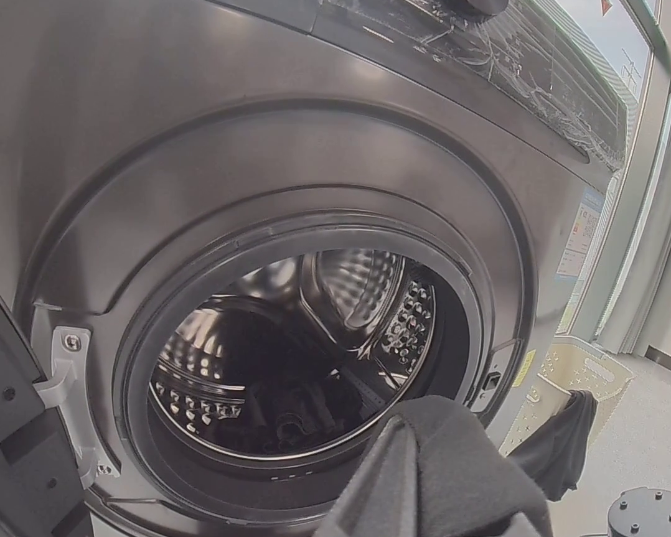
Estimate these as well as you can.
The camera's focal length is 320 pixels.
[request] Estimate the camera's range to the spot at (x=442, y=107). (in centimetres) Just the number.
[reply] 18.4
[request] Given the spot at (x=241, y=48) and the spot at (x=424, y=166), return the one farther from the camera.
[reply] spot at (x=424, y=166)
[request] depth of the spot at (x=662, y=259)
(in centimetres) Just the number.
[reply] 130.8
[request] How much more distant than the spot at (x=379, y=150) is the spot at (x=577, y=4)? (in centimetres) Just the number.
[reply] 65.6
[request] How far away from the viewer does the spot at (x=277, y=433) sit? (in centimetres) Just the number.
[reply] 40.0
